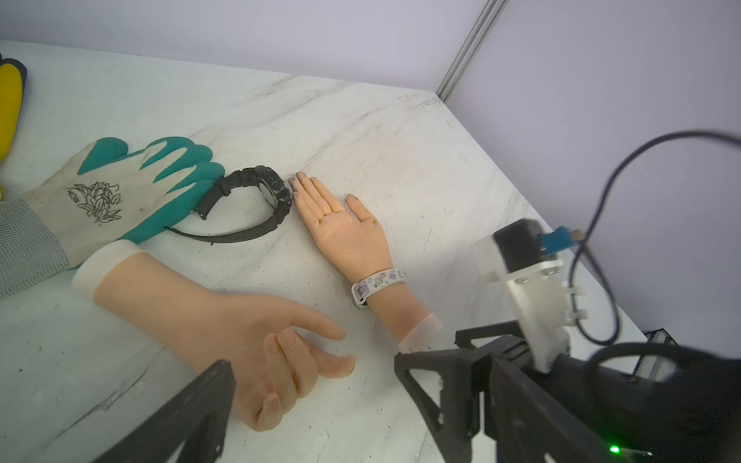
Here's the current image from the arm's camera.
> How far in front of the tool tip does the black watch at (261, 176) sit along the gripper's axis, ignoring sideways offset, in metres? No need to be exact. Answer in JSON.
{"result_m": 0.22}
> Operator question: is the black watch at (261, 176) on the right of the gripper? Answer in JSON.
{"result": false}
